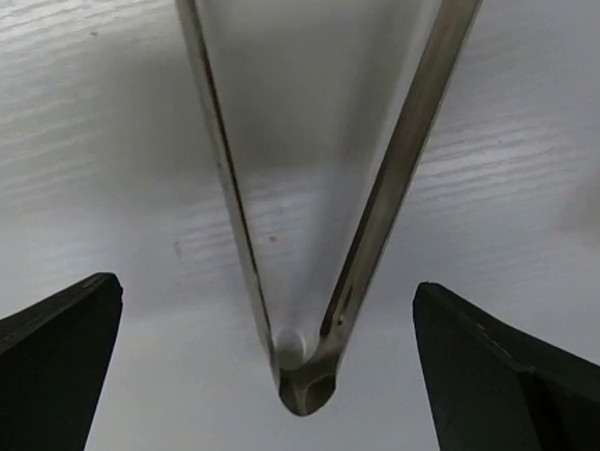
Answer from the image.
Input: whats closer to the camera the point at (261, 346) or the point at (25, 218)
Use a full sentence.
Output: The point at (261, 346) and the point at (25, 218) differ in depth, and the closer of them is the point at (25, 218).
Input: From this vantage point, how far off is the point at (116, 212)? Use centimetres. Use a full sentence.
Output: Measured from the camera, the point at (116, 212) is 18.0 cm away.
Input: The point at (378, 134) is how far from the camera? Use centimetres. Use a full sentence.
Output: The point at (378, 134) lies at roughly 18.0 cm from the camera.
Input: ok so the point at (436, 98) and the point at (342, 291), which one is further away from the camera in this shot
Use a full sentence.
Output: Comparing the point at (342, 291) and the point at (436, 98), the more distant object is the point at (342, 291).
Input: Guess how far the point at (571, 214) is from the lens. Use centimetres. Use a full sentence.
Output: From where the picture was taken, the point at (571, 214) is about 20.3 cm away.
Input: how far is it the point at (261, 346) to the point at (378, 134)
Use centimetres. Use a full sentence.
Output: Between the point at (261, 346) and the point at (378, 134), the distance is 9.2 cm.
